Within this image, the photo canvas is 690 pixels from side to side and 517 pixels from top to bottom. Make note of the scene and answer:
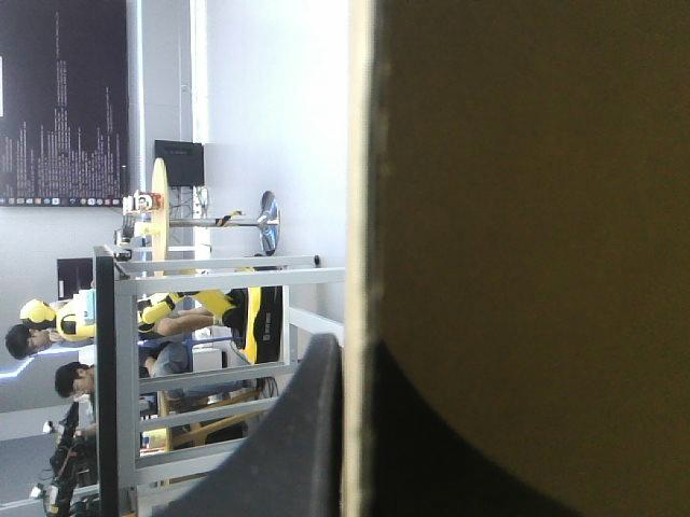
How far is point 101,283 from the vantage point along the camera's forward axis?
1618mm

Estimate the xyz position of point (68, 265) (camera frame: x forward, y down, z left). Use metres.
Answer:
(5.392, 0.337, 2.732)

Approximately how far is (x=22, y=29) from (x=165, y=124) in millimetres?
1534

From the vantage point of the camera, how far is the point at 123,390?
1.671m

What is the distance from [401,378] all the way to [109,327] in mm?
1714

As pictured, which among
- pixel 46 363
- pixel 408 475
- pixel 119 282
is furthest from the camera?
pixel 46 363

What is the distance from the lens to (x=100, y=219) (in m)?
5.493

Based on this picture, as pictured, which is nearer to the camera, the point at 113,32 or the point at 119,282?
the point at 119,282

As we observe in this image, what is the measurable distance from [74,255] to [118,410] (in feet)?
13.933

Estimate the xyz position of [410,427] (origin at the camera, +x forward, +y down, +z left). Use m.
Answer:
(0.079, 0.029, -0.010)

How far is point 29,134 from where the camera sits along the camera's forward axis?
17.064ft

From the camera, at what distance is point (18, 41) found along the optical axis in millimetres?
5166

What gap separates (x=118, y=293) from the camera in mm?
1642

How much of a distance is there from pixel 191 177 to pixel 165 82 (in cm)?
108.1

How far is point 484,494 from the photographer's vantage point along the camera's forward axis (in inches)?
2.40

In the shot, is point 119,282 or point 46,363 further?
point 46,363

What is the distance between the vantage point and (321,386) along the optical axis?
3.61 inches
